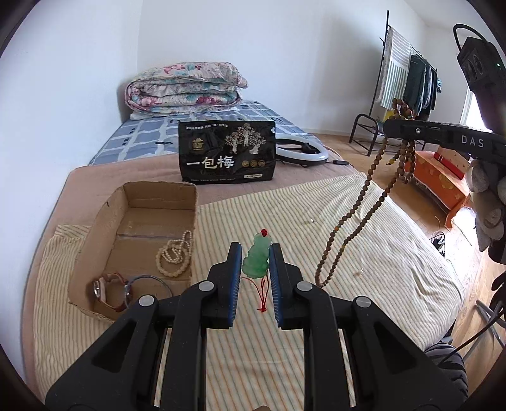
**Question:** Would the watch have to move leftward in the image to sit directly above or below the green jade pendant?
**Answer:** no

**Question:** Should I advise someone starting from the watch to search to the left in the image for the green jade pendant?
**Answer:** no

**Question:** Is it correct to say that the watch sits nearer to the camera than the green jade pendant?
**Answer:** no

